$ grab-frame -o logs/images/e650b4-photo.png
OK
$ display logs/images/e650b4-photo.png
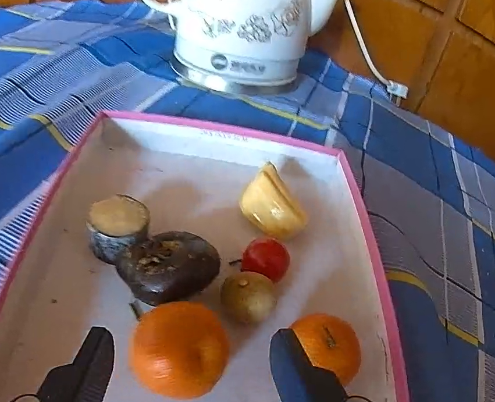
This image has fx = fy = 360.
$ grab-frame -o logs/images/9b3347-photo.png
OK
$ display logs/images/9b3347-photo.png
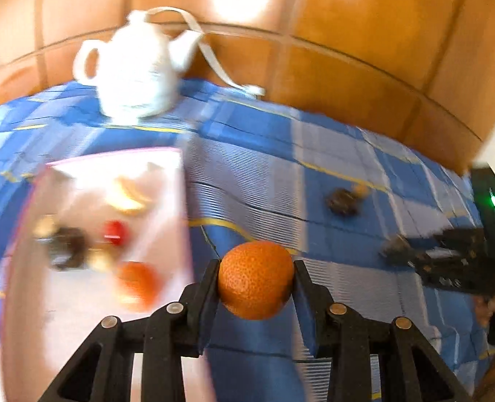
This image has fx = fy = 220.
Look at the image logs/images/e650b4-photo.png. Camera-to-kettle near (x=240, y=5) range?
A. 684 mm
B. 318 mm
B. 318 mm
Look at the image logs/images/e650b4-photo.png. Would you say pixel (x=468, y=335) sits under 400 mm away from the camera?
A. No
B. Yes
B. Yes
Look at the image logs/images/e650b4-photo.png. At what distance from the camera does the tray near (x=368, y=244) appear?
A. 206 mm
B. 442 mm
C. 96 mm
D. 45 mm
A. 206 mm
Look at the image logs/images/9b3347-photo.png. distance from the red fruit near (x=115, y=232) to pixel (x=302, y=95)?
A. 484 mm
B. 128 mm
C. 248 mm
A. 484 mm
